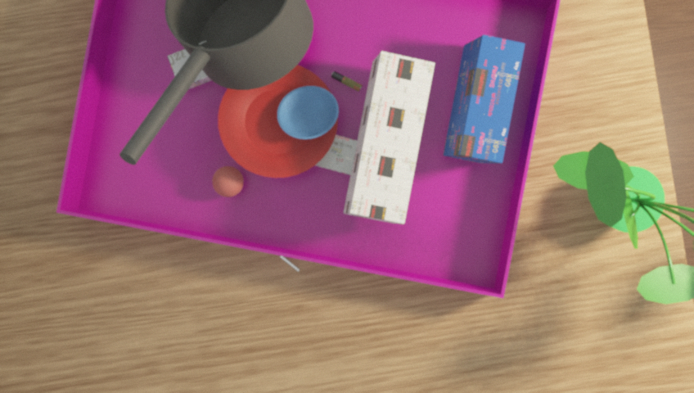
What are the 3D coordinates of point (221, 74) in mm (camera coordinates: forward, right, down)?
(1115, -160, -155)

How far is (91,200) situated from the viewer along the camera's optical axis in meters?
1.24

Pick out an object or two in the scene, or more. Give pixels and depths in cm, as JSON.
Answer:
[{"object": "ball", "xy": [227, 181], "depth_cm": 118.4}, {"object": "box", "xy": [484, 100], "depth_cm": 111.1}, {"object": "plate", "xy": [263, 132], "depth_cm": 117.8}]

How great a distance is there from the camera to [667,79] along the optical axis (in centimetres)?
187.3

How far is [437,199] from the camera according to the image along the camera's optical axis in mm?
1215

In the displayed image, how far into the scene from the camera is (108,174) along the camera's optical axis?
1.23 meters

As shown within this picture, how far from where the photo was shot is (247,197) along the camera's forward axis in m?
1.23

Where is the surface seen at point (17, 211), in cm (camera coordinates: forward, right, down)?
(124.2, -46.6, 2.1)

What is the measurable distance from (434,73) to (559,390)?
47.1 cm

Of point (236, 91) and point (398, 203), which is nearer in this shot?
point (398, 203)

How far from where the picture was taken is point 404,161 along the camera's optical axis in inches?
43.57

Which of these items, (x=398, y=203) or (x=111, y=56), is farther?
(x=111, y=56)

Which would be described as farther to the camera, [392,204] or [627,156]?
[627,156]

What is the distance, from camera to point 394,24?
1.22 meters

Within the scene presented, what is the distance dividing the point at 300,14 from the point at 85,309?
0.52 metres

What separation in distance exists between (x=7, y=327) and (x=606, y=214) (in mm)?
839

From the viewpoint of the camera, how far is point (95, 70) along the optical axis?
1.20 metres

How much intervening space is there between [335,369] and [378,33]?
0.47 metres
